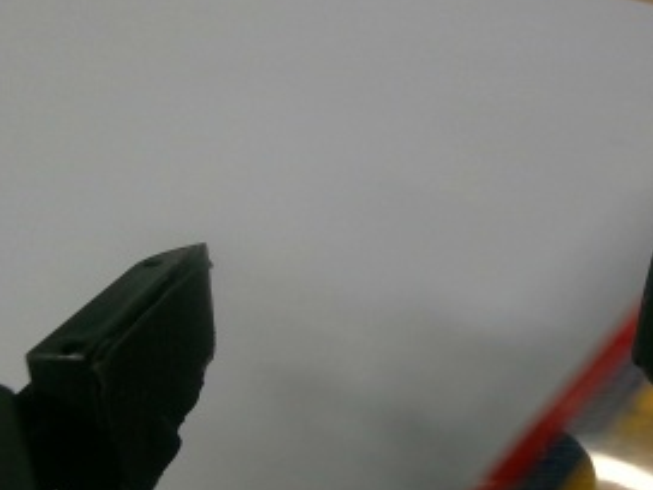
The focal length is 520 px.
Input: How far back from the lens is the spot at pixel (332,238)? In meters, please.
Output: Roughly 0.211 meters from the viewpoint.
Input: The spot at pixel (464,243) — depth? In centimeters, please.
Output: I'd estimate 20.7 centimeters.
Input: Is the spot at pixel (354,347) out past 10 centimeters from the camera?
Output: yes
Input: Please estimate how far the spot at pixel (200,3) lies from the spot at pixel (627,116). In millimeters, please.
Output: Estimated: 244 millimeters.
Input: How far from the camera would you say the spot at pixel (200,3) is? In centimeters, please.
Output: It's about 31.0 centimeters away.
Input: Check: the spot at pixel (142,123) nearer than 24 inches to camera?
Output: yes
